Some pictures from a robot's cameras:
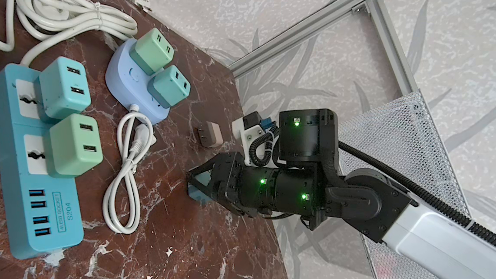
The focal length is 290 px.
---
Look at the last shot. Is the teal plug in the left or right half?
Left.
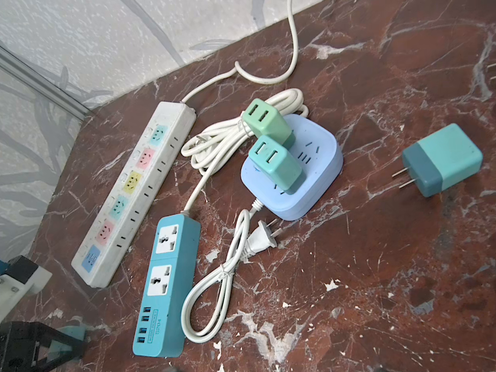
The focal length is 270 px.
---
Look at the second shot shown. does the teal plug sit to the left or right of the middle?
Right.
